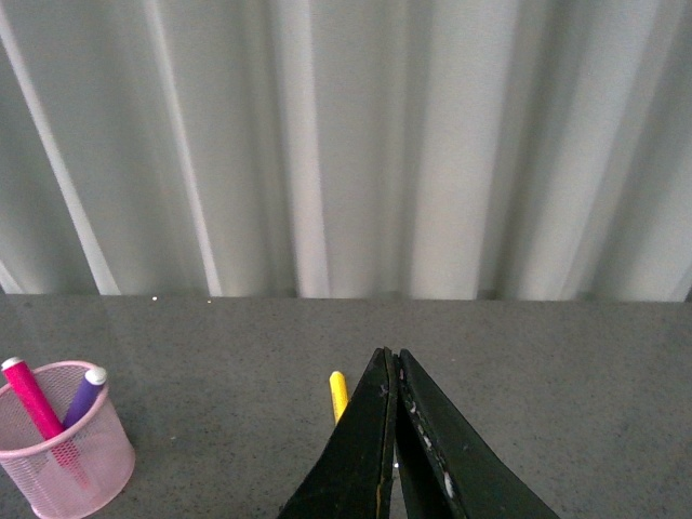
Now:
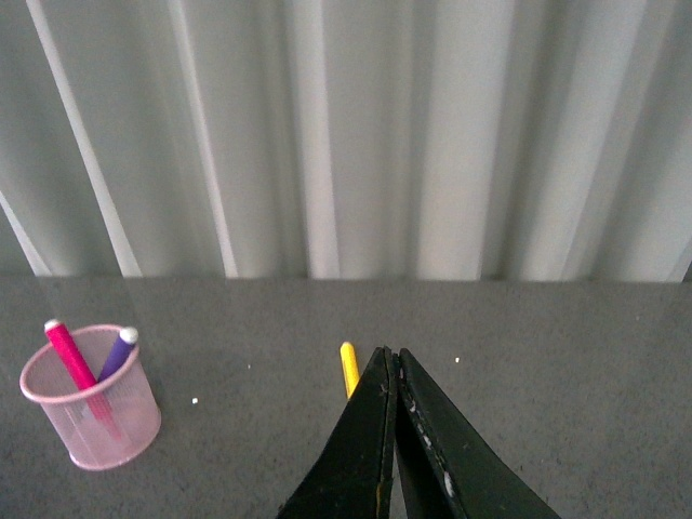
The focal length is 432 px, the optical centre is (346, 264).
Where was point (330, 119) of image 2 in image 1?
[319, 133]
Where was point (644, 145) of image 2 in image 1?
[648, 161]
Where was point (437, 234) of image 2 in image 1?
[432, 251]
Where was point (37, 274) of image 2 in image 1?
[7, 292]
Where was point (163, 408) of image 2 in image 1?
[138, 446]
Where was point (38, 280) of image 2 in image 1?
[8, 299]
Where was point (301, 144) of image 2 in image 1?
[288, 158]
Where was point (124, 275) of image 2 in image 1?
[101, 293]
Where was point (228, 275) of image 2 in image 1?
[212, 293]
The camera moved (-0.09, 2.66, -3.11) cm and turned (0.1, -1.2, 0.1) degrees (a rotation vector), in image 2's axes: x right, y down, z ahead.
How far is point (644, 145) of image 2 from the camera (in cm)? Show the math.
In image 1: (648, 161)
Lens distortion: small
With the camera's turn undone = (648, 161) rotated by (-0.1, 1.2, -0.1) degrees = (661, 160)
Shift in x = 661 - 644 = 17 px
Pixels from centre = 661 - 346 = 315 px
Depth = (focal length × move right - pixels from centre × move ahead) / shift = (432 × (-0.09) - 315 × (-3.11)) / 17 = (-38.88 - (-979.65)) / 17 = 940.77 / 17 = 55.3 cm
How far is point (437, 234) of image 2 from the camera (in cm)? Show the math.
In image 1: (432, 251)
Lens distortion: small
With the camera's turn undone = (432, 251) rotated by (-0.1, 1.2, -0.1) degrees = (441, 252)
Shift in y = 252 - 234 = 18 px
Pixels from centre = 252 - 264 = -12 px
Depth = (focal length × move down - pixels from centre × move ahead) / shift = (432 × 2.66 - (-12) × (-3.11)) / 18 = (1149.12 - 37.32) / 18 = 1111.8 / 18 = 61.8 cm
